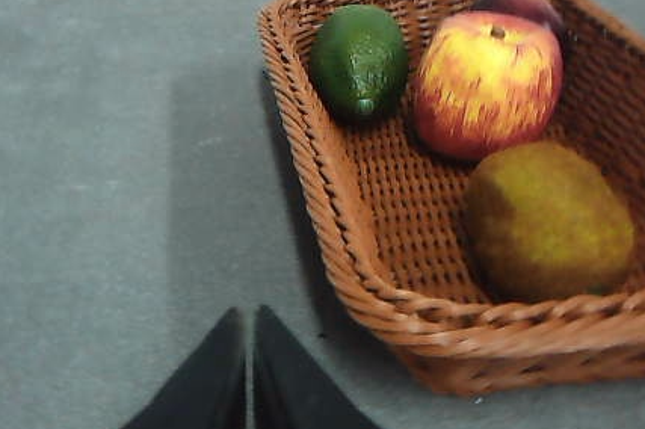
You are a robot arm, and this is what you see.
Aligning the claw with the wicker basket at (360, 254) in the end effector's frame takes 0.034 m right and 0.034 m down.
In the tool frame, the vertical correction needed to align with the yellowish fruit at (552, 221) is 0.037 m down.
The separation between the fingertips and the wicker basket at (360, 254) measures 0.104 m.
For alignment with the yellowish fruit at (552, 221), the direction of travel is right.
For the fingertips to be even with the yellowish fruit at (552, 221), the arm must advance 0.122 m.
